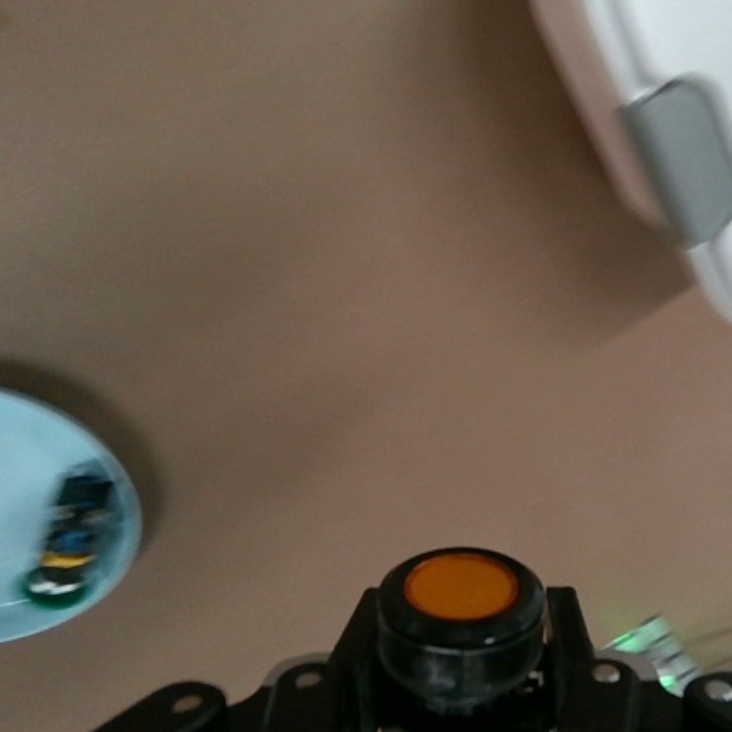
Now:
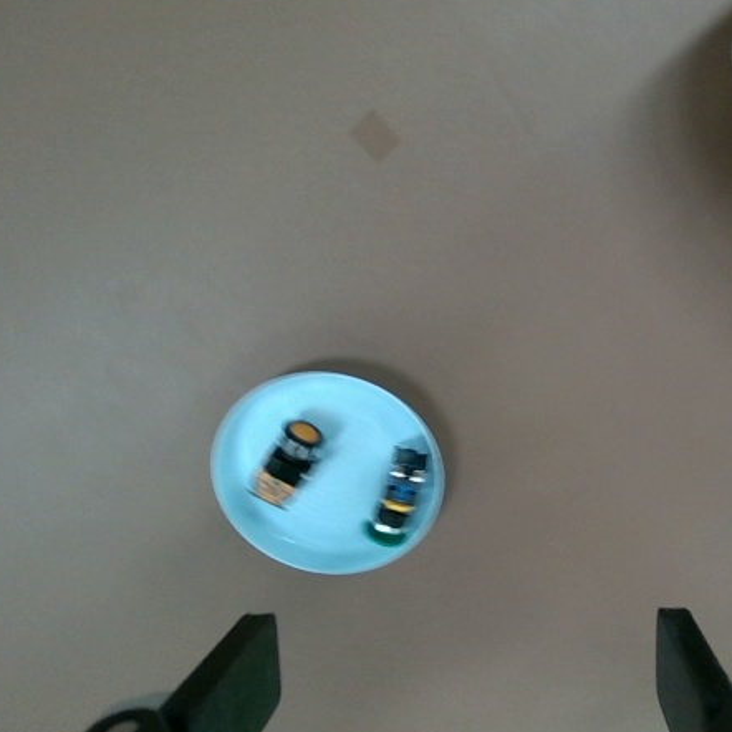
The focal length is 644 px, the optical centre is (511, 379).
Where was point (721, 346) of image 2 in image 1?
[506, 343]
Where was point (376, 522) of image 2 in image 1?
[33, 581]
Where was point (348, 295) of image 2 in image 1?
out of view
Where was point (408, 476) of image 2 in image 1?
[79, 517]
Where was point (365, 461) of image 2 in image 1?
[15, 493]
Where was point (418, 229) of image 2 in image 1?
[67, 167]
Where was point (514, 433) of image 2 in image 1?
[241, 448]
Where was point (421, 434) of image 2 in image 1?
[99, 457]
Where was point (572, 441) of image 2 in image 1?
[320, 456]
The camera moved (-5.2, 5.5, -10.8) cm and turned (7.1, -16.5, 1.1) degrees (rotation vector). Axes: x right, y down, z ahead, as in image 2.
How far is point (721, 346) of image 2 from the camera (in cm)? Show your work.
Same point in image 1: (506, 343)
Lens distortion: small
Without the rotation = (506, 343) rotated by (-7.1, 16.5, -1.1) degrees = (697, 422)
Disparity in y = 422 - 346 = 76 px
Pixels from centre = 422 - 379 = 43 px
Depth = (focal length * move down - pixels from centre * move ahead) / disparity = (644 * 5.5 - 43 * (-10.8)) / 76 = (3542 - (-464.4)) / 76 = 4006.4 / 76 = 52.7 cm
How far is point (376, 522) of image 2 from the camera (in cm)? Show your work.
Same point in image 1: (33, 581)
Lens distortion: small
Without the rotation = (33, 581) rotated by (-7.1, 16.5, -1.1) degrees = (266, 642)
Disparity in y = 642 - 522 = 120 px
Pixels from centre = 642 - 379 = 263 px
Depth = (focal length * move down - pixels from centre * move ahead) / disparity = (644 * 5.5 - 263 * (-10.8)) / 120 = (3542 - (-2840.4)) / 120 = 6382.4 / 120 = 53.2 cm
